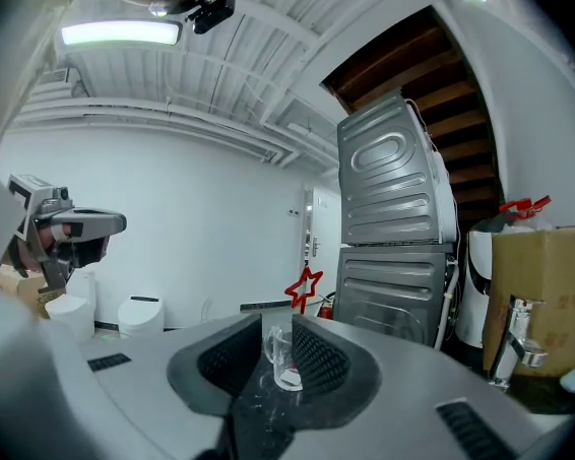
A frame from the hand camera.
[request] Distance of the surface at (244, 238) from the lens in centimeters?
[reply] 203 centimeters
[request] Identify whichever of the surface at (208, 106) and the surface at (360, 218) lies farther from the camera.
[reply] The surface at (208, 106)
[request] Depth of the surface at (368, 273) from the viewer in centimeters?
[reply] 67 centimeters
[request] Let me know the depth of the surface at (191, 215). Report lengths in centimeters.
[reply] 169 centimeters
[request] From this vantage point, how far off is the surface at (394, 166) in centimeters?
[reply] 61 centimeters
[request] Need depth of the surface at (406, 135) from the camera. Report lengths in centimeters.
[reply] 56 centimeters
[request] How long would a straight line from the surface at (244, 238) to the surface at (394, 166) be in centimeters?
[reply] 183 centimeters
